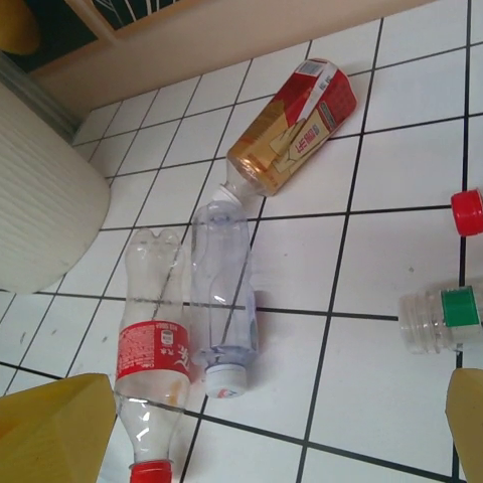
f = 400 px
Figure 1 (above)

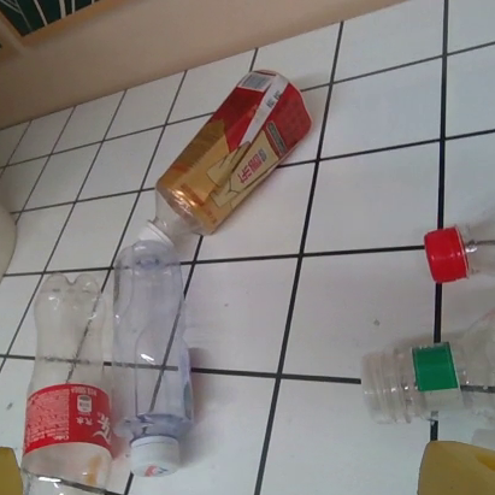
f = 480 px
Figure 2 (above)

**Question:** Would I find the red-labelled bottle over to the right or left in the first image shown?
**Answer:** Left.

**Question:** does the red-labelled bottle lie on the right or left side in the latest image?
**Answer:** Left.

